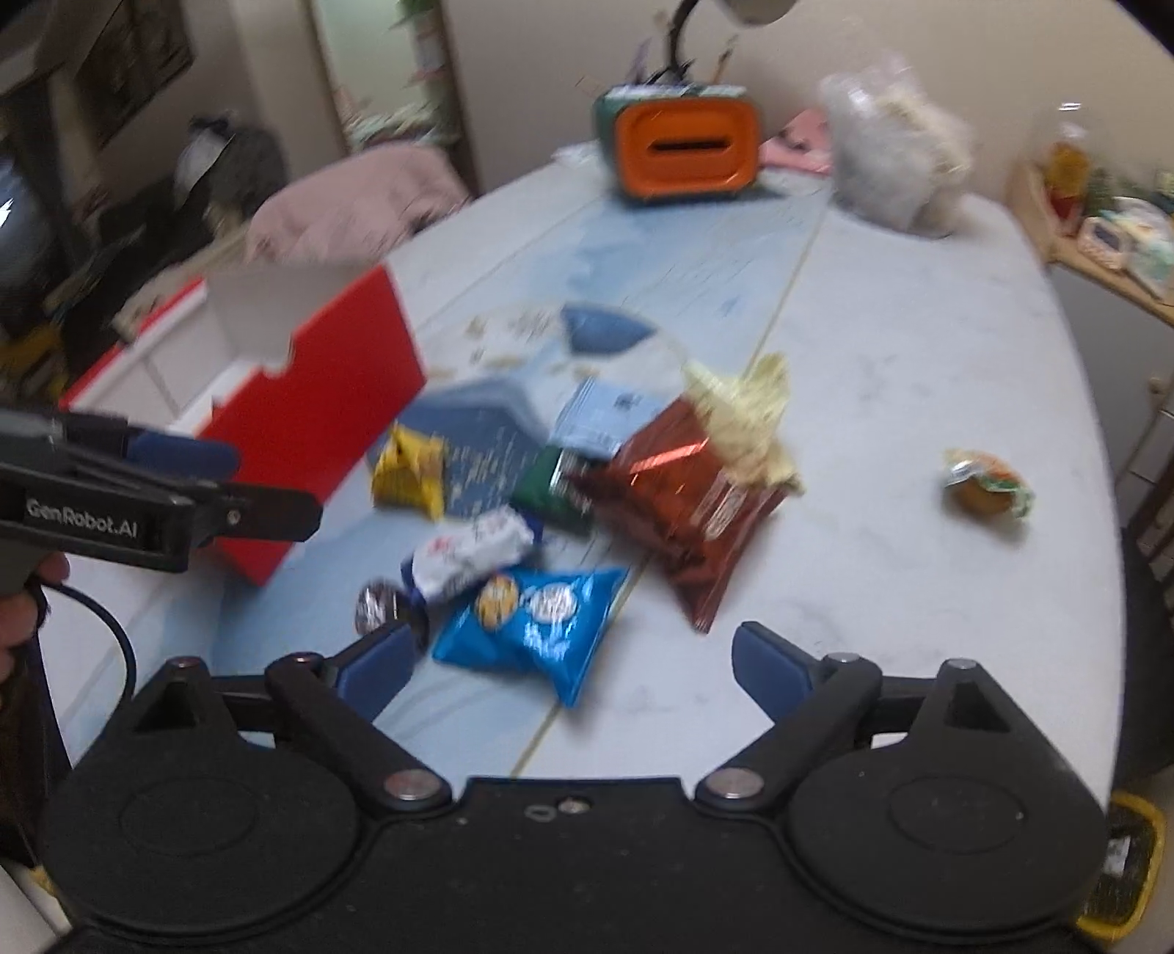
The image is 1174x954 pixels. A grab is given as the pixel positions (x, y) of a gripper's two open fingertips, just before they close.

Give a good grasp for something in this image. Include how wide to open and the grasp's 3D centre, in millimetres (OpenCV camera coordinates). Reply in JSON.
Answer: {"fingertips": [[397, 523], [428, 425]], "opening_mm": 80, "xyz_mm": [-98, -18, 318]}

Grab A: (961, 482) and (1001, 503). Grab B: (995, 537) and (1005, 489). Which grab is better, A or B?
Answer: B

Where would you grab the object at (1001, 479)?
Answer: [[929, 462], [1031, 524]]

